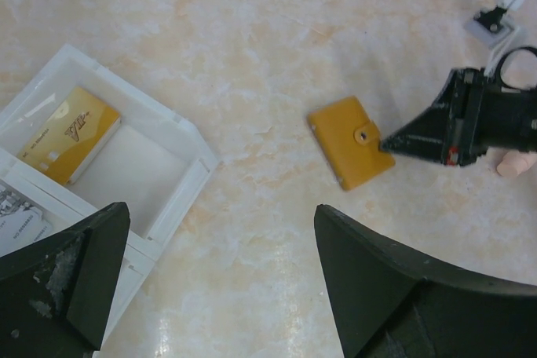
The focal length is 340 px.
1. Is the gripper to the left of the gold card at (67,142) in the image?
No
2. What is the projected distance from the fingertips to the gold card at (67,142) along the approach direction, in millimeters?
About 157 mm, forward only.
